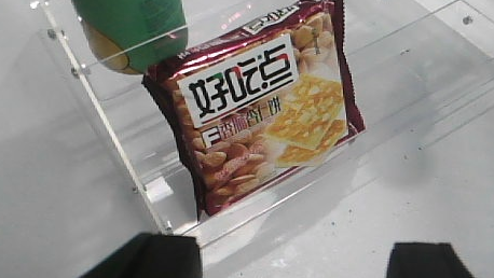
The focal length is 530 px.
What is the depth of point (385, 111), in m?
0.46
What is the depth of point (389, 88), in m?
0.48
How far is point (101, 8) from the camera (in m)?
0.31
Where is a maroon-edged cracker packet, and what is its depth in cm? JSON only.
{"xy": [257, 103], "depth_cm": 35.0}
